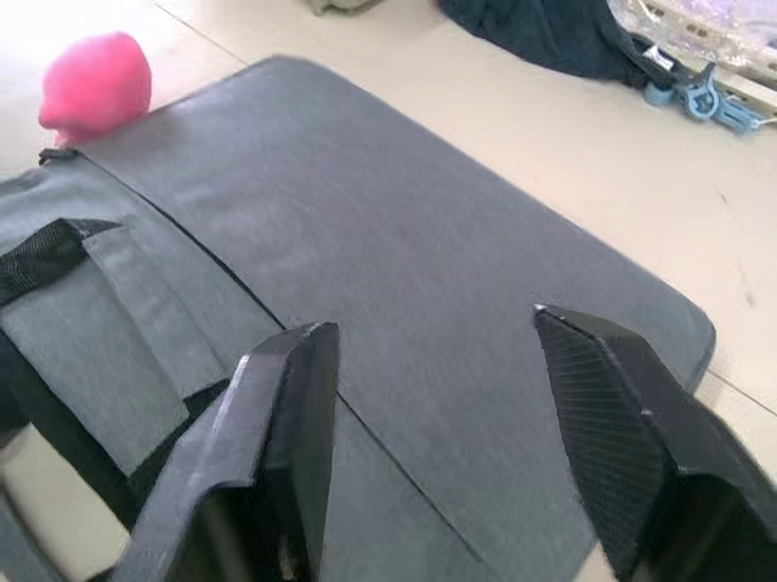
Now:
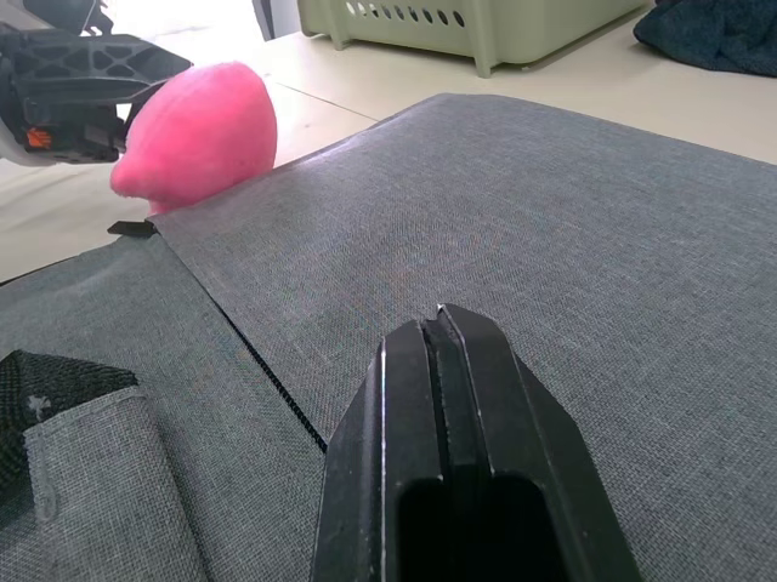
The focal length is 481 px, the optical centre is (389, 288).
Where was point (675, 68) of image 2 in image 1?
[453, 29]
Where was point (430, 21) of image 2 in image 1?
out of view
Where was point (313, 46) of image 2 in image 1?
out of view
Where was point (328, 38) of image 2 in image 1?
out of view
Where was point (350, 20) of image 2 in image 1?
out of view
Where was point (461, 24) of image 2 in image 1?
out of view
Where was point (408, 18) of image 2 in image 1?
out of view
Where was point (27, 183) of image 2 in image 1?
out of view
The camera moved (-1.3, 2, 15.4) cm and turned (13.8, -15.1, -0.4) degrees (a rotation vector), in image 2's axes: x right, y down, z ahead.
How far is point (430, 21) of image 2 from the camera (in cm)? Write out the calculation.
Match in image 1: out of view, so can't triangulate
Depth by eye ≈ 44.6 cm
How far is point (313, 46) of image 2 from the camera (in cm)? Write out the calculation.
Match in image 1: out of view, so can't triangulate
Depth by eye ≈ 57.1 cm
